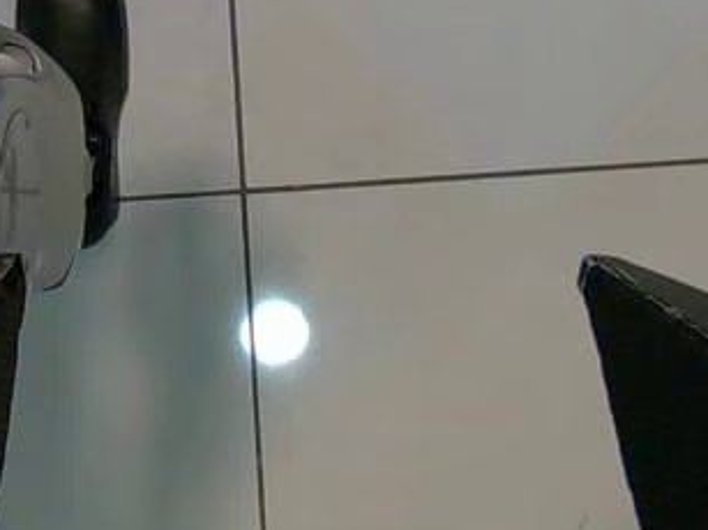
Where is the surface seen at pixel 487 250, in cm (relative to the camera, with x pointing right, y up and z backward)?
(8.9, 1.2, -65.3)

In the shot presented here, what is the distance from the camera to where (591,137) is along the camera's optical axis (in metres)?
0.63

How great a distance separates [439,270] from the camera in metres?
0.65

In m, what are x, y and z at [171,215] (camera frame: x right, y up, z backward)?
(-0.120, 0.033, -0.609)

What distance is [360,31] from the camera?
58.0 cm

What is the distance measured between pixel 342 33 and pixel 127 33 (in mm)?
135

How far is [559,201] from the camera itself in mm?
648

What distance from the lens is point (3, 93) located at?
24.3cm

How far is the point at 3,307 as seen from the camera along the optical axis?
10.1cm

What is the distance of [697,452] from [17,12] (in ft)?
1.77

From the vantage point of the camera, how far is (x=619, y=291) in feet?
0.37

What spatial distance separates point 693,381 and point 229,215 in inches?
21.01

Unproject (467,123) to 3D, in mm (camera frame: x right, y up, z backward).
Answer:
(72, 94, -616)

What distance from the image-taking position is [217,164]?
60.4 centimetres

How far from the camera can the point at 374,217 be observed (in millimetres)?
633

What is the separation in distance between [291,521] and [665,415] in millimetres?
630

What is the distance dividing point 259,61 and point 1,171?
353mm
